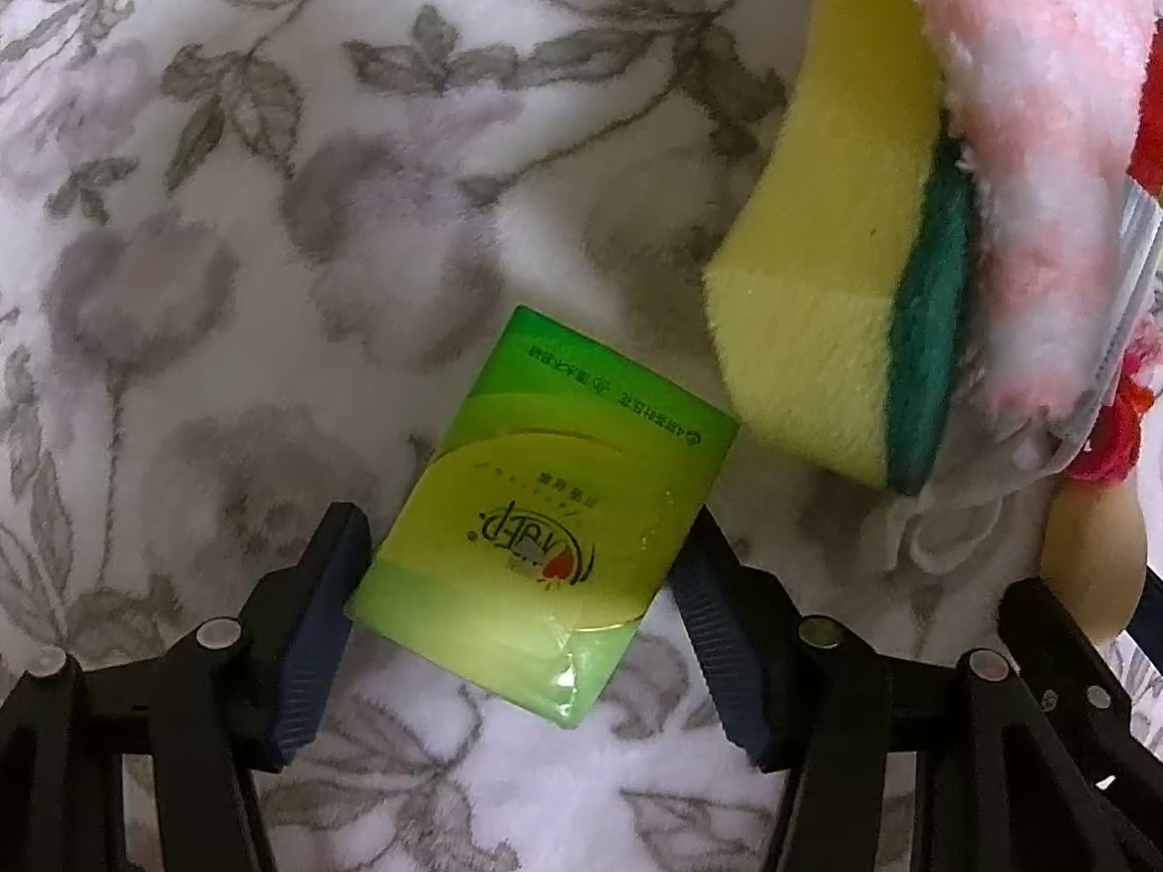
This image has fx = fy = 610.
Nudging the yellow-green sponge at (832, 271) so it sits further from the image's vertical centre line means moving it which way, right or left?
Right.

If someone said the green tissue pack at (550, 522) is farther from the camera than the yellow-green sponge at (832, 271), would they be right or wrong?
Right.

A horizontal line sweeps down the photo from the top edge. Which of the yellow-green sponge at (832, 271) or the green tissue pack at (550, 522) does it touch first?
The yellow-green sponge.

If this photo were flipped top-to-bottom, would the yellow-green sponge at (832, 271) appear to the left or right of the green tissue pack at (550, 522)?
Right.

